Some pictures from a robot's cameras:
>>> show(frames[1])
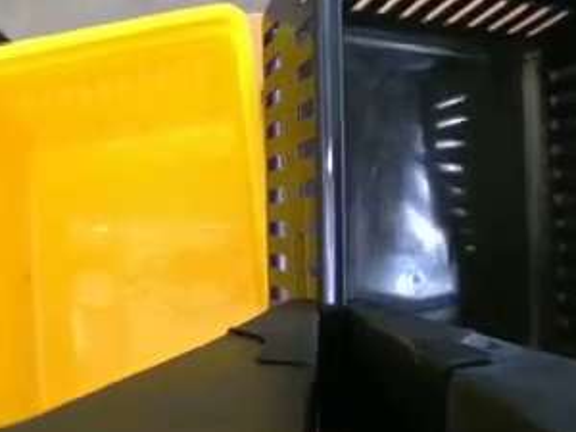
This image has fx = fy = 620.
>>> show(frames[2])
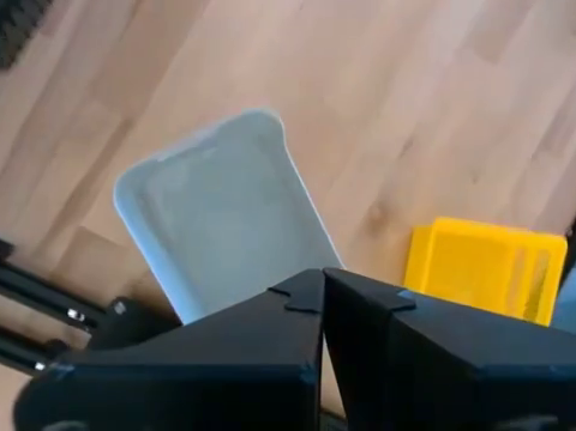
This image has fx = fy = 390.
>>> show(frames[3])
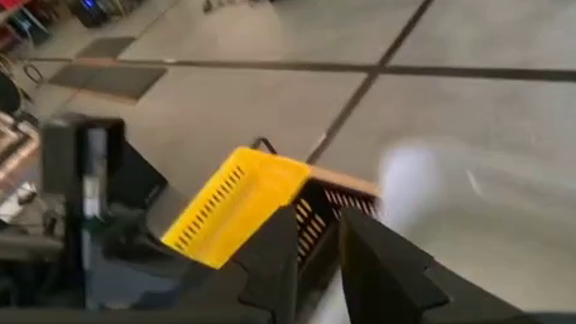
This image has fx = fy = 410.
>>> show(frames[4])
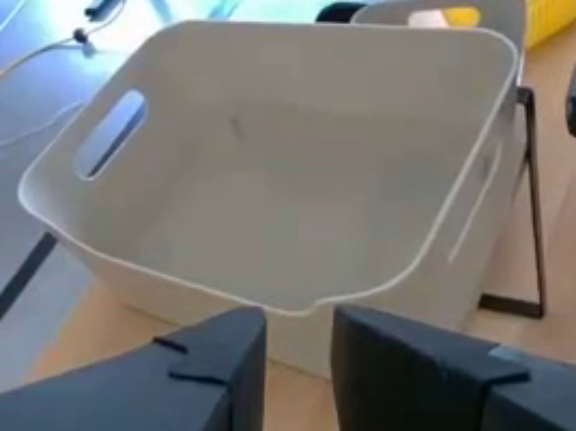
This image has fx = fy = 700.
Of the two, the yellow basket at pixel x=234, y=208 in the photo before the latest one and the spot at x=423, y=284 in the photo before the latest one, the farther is the yellow basket at pixel x=234, y=208 in the photo before the latest one.
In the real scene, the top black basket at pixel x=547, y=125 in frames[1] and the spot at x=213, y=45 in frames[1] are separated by 11.6 centimetres, point to point.
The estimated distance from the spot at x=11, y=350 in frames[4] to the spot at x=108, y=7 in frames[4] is 157.6 centimetres.
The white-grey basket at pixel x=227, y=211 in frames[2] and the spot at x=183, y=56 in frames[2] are 14.9 centimetres apart.
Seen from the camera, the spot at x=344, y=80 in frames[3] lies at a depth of 203.0 centimetres.
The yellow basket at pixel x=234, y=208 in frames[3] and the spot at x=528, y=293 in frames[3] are 30.4 centimetres apart.
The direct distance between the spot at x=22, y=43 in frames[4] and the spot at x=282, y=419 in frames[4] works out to 260.0 centimetres.
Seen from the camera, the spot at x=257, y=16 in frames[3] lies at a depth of 300.6 centimetres.
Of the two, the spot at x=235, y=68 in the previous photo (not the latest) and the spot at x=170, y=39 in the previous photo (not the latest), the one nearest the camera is the spot at x=235, y=68 in the previous photo (not the latest).
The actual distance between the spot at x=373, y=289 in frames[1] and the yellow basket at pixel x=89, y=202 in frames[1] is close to 12.8 centimetres.
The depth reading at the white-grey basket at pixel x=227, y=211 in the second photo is 37.7 centimetres.
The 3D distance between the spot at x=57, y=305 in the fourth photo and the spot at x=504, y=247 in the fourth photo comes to 135.2 centimetres.
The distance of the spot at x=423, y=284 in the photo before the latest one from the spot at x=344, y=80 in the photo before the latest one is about 202.9 centimetres.
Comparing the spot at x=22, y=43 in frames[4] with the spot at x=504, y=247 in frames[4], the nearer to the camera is the spot at x=504, y=247 in frames[4].
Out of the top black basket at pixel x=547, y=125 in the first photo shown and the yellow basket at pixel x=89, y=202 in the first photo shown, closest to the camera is the top black basket.
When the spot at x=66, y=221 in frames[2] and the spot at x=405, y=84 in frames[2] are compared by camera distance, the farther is the spot at x=405, y=84 in frames[2].
